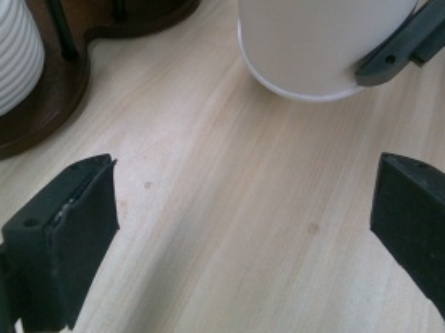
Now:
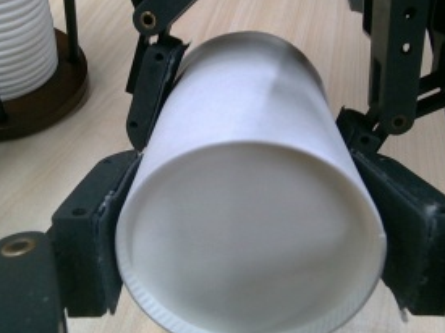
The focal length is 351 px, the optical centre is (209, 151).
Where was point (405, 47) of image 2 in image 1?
moved
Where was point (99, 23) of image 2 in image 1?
out of view
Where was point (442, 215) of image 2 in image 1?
on the gripper
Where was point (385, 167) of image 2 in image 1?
on the gripper
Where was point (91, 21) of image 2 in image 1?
out of view
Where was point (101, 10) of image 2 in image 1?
out of view
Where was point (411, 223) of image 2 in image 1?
on the gripper
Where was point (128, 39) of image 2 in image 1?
out of view
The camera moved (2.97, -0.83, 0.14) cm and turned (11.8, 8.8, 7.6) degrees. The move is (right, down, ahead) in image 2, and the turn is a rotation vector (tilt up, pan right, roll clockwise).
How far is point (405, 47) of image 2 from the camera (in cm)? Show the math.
Match in image 1: it moved, so can't triangulate
Estimated depth ≈ 10.4 cm
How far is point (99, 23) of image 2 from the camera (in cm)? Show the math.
Match in image 1: out of view, so can't triangulate
Estimated depth ≈ 28.6 cm
